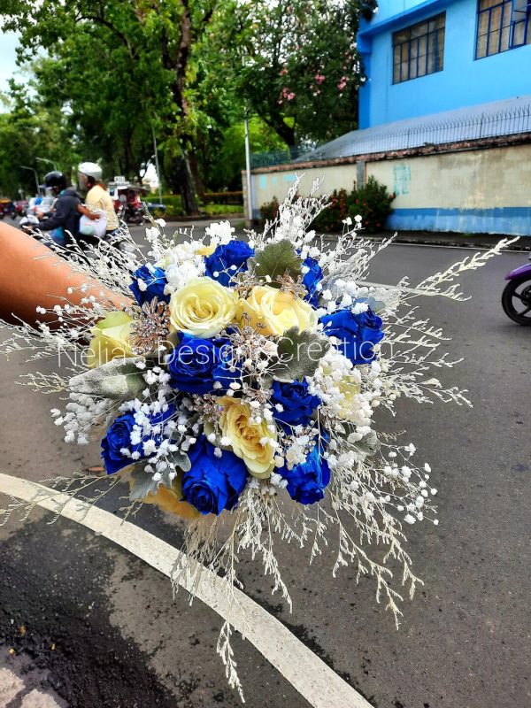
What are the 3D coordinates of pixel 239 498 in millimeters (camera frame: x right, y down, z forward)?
(-66, 366, 1308)

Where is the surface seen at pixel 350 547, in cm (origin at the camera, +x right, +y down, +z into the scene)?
(44, 102, 272)

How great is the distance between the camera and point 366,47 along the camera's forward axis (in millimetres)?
20203

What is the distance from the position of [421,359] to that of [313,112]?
2138 centimetres

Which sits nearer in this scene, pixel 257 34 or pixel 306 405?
pixel 306 405

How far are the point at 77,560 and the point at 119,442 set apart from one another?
1.80 metres

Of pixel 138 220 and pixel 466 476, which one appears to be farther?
pixel 138 220

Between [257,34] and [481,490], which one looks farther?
[257,34]

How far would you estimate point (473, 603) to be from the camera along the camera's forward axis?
89.7 inches

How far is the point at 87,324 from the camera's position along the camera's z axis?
57.7 inches

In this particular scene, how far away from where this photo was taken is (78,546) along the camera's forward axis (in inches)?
107

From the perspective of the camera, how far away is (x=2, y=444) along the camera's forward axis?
396 cm

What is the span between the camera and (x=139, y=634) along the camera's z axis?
2.14 m

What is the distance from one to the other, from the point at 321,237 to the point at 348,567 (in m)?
1.61

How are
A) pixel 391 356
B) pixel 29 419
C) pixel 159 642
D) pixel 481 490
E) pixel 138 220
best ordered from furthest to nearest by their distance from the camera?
pixel 138 220, pixel 29 419, pixel 481 490, pixel 159 642, pixel 391 356

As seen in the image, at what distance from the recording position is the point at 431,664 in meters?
1.99

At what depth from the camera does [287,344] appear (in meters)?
1.21

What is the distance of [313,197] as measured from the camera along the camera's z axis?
1.64 m

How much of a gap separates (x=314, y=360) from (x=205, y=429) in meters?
0.30

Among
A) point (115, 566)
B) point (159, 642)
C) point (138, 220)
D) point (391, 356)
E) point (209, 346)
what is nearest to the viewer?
point (209, 346)

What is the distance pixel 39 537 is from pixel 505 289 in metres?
5.87

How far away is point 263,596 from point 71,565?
0.99 metres

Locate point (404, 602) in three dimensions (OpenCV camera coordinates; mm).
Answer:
(615, 1101, 2297)
